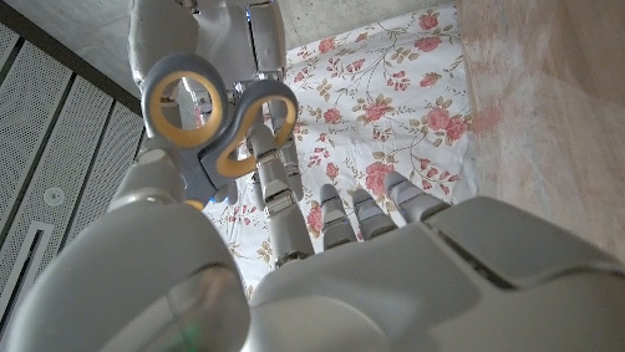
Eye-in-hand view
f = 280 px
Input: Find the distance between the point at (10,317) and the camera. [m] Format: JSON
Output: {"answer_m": 0.969}
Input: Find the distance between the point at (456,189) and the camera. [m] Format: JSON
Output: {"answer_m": 0.633}
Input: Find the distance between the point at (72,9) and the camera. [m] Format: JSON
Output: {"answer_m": 1.023}
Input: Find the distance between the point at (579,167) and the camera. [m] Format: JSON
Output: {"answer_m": 0.246}
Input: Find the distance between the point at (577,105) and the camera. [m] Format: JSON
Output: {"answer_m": 0.246}
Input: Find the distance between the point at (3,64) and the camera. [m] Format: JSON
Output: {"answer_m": 1.002}
